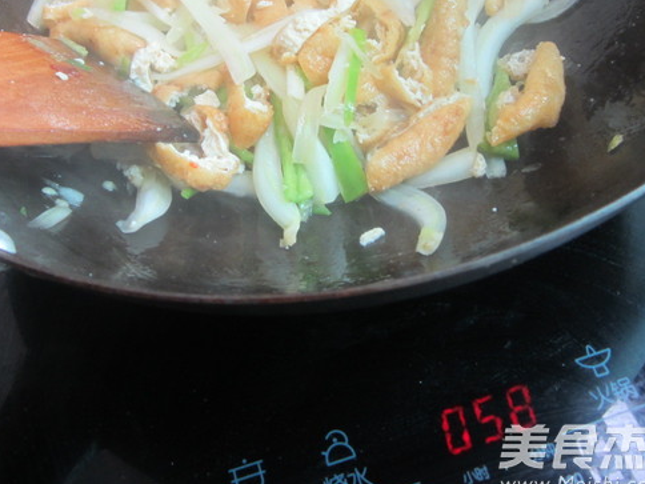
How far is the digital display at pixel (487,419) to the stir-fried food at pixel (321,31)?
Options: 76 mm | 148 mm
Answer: 148 mm
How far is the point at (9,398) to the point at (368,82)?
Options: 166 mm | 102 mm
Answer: 166 mm
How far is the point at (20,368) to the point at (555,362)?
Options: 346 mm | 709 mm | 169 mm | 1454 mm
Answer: 169 mm
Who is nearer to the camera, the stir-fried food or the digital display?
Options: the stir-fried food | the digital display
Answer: the digital display
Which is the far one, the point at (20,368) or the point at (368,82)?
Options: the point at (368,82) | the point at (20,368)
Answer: the point at (368,82)
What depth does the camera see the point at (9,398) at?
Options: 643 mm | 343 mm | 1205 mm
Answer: 343 mm
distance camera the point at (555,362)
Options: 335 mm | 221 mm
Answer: 335 mm
